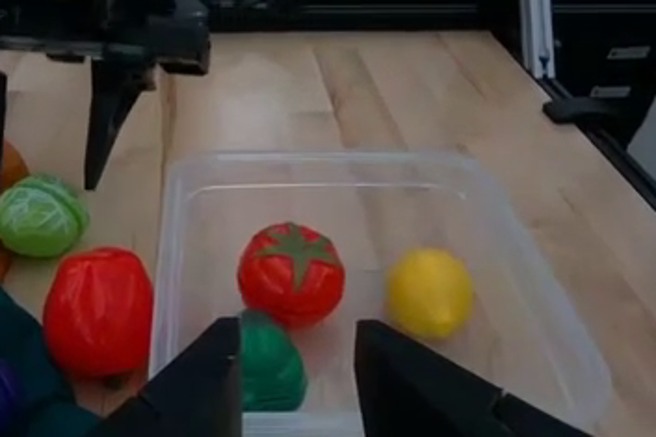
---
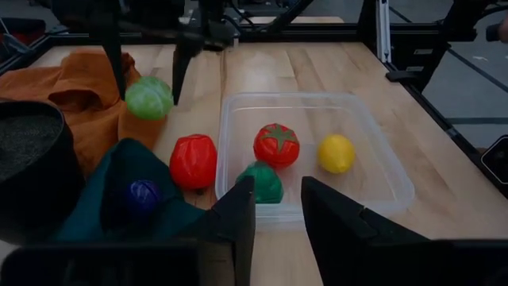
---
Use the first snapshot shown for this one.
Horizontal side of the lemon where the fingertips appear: left
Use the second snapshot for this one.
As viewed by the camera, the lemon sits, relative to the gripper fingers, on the right.
